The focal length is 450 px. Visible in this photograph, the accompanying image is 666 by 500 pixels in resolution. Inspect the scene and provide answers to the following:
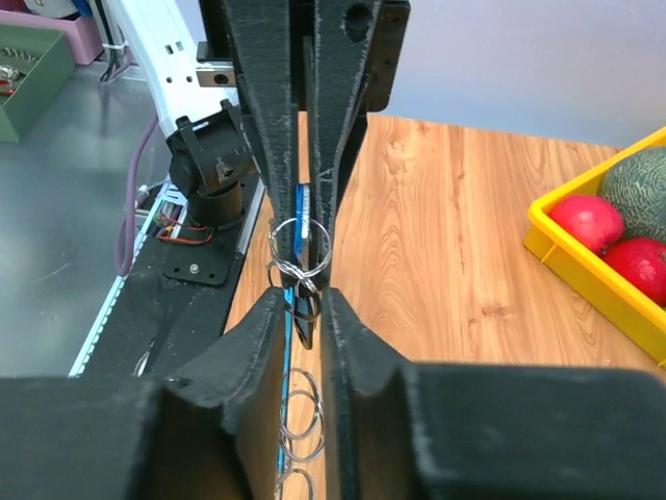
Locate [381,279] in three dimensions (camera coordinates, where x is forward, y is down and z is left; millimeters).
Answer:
(511, 34, -54)

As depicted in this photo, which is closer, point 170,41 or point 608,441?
point 608,441

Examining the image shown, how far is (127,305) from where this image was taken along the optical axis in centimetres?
45.2

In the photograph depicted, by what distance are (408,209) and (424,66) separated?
24.4cm

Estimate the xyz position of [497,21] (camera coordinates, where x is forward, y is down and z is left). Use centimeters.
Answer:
(61.6, -31.0, -22.3)

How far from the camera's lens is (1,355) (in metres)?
0.409

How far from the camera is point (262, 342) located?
9.7 centimetres

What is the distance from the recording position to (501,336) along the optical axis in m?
0.483

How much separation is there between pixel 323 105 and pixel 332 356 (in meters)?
0.072

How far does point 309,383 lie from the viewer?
0.428 m

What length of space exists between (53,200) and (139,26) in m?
0.271

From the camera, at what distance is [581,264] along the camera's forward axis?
495 millimetres

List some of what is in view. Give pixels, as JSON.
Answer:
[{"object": "chain rings", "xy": [301, 400]}, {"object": "black-headed key", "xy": [305, 326]}]

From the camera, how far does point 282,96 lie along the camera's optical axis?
0.127m

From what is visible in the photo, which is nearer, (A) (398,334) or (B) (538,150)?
(A) (398,334)

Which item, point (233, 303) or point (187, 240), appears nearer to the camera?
point (233, 303)

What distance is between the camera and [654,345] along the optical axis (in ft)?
1.543

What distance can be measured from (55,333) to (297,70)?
42.4 centimetres
